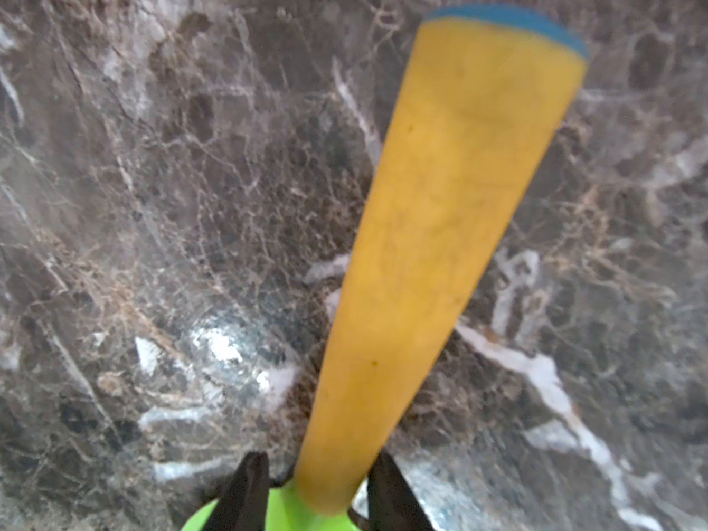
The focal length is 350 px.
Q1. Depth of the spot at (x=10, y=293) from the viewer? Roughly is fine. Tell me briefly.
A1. It's 99 mm away.

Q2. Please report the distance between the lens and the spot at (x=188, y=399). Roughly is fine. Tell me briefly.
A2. The depth is 102 mm.

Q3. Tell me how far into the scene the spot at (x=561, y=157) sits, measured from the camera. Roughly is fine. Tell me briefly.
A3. Looks like 90 mm.

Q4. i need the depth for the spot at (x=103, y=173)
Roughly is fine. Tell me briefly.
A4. Depth: 93 mm.

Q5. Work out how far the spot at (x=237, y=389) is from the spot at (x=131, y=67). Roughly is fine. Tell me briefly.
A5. About 88 mm.

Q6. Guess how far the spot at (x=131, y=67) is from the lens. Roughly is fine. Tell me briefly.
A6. About 89 mm from the camera.

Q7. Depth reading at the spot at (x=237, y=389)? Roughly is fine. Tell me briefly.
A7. About 101 mm.

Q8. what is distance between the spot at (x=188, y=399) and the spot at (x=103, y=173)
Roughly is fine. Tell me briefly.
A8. They're about 66 mm apart.

